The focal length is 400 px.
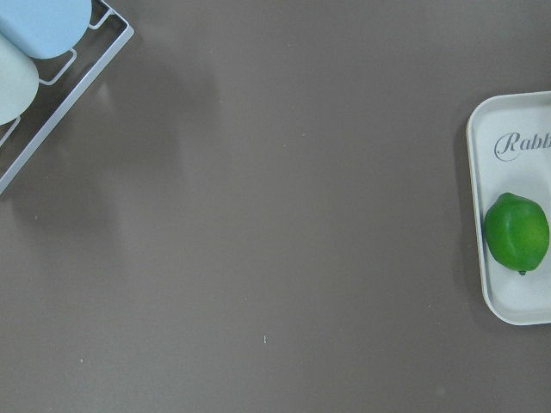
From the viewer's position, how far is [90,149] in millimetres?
408

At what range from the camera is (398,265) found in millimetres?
394

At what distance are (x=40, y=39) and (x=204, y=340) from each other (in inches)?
11.79

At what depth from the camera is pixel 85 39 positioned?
0.41 metres

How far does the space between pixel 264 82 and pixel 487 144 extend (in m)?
0.23

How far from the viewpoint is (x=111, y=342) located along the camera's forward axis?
1.318ft

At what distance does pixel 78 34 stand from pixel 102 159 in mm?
125

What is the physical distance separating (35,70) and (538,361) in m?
0.53

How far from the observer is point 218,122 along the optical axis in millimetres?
404

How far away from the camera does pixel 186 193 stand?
40.3cm

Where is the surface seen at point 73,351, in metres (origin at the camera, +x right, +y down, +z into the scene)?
(-0.204, 0.144, 0.403)

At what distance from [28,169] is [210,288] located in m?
0.22

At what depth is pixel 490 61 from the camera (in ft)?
1.30

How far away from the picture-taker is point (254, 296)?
1.306ft

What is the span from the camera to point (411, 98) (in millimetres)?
399

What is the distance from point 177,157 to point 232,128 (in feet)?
0.20

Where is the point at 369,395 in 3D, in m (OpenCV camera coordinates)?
(0.092, 0.183, 0.392)

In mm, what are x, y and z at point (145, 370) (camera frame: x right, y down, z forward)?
(-131, 162, 400)
